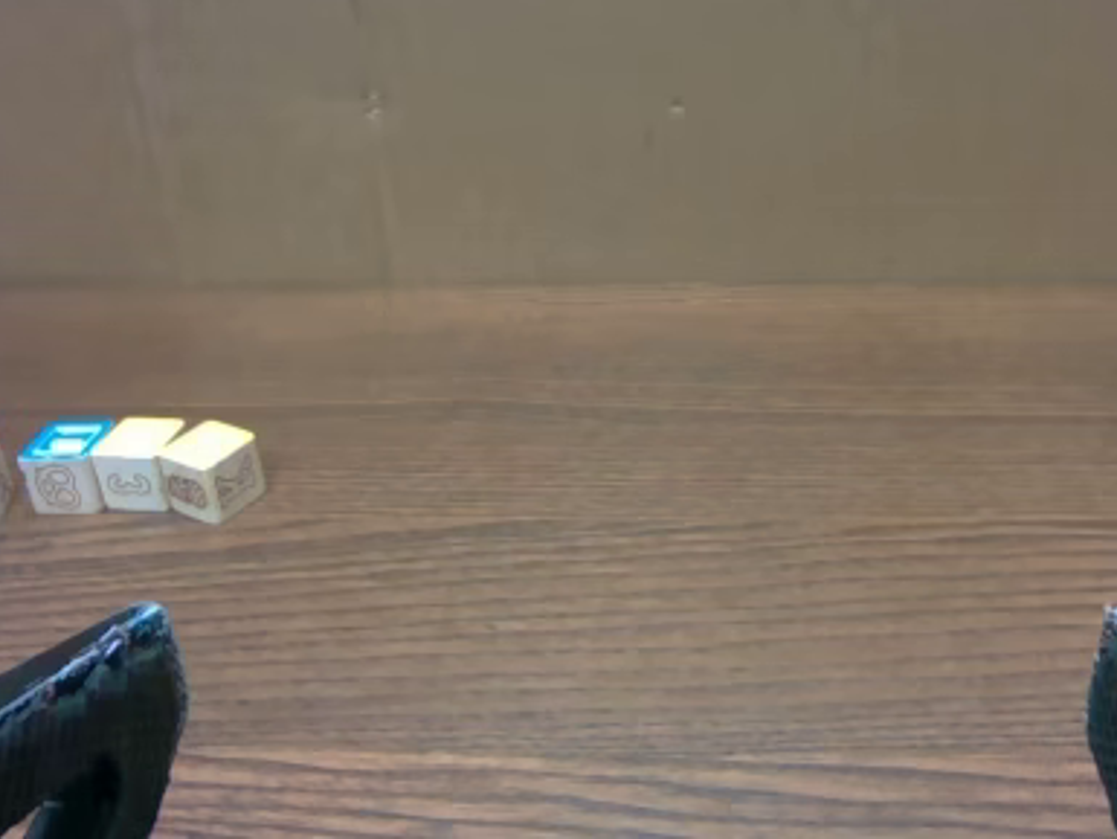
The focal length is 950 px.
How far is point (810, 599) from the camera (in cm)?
35.9
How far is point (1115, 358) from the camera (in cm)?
52.9
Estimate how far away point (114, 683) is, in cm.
8.3
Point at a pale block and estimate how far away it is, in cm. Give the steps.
Location: (210, 465)
Opposite edges: (200, 426), (224, 522)
Size in the image = √((224 − 200)² + (522 − 426)²) = 99 px
True size ≈ 4.3 cm
Distance = focal length × true size ÷ size in the image = 950 × 4.3 ÷ 99 = 41.3 cm
